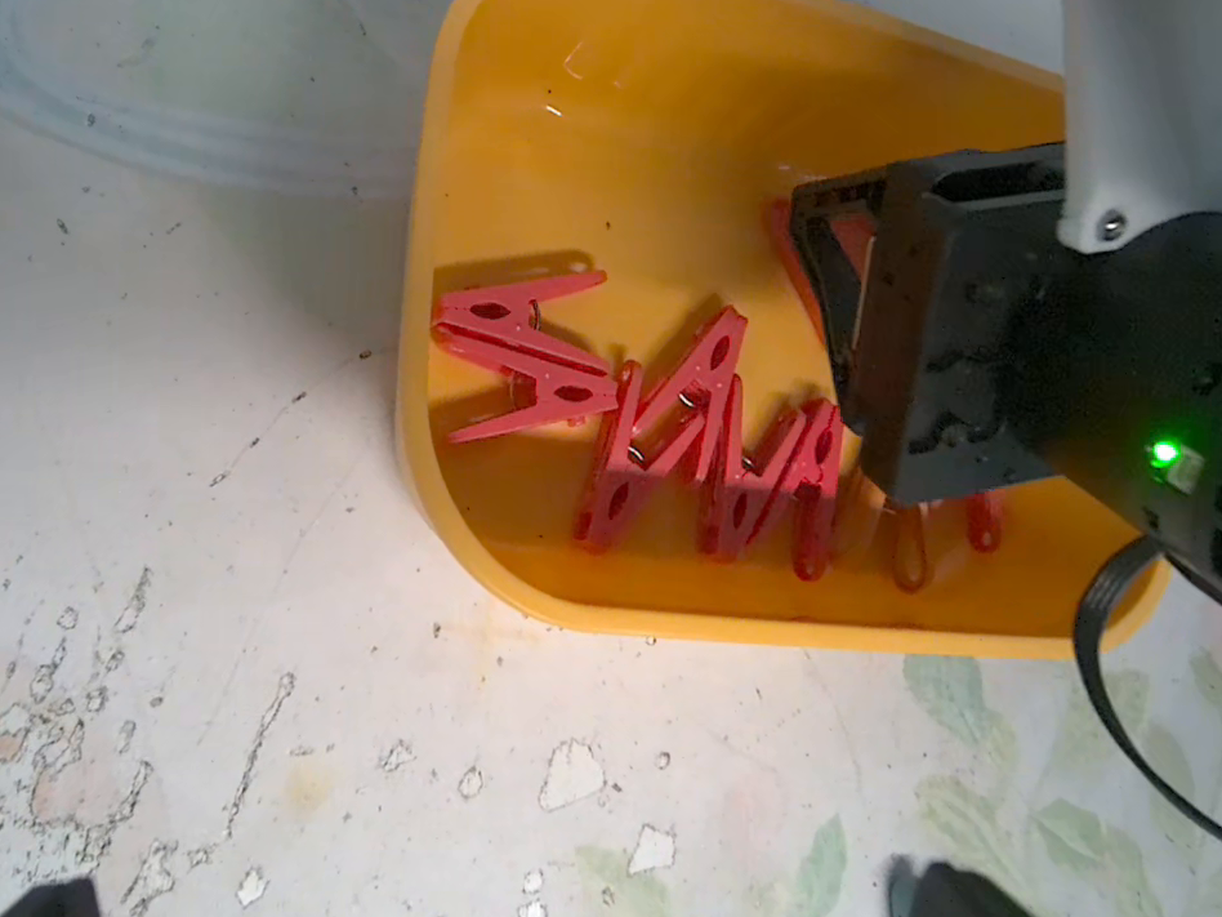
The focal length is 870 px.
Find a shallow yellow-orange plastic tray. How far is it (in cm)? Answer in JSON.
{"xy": [647, 83], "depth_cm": 27.2}
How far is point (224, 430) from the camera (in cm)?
24.0
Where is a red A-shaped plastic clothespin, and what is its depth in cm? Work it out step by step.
Position in the image: (484, 320)
Opposite edges: (516, 283), (537, 425)
Apparent span = √((537 − 516)² + (425 − 283)²) = 144 px
True span ≈ 4.0 cm
Depth = focal length × true span / apparent span = 870 × 4.0 / 144 = 24.2 cm
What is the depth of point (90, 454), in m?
0.23
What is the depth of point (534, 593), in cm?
19.7
